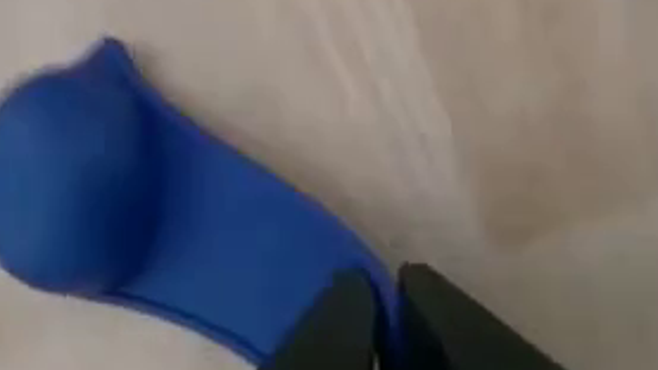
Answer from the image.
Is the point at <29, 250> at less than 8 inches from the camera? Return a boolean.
True

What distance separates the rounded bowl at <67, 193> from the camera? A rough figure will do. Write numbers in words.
Five inches

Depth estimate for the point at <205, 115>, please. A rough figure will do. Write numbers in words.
Six inches

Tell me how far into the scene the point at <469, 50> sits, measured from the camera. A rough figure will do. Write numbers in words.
Five inches

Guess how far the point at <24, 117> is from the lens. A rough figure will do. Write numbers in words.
Five inches

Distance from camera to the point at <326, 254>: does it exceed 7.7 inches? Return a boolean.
False

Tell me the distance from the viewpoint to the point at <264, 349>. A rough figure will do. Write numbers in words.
Five inches

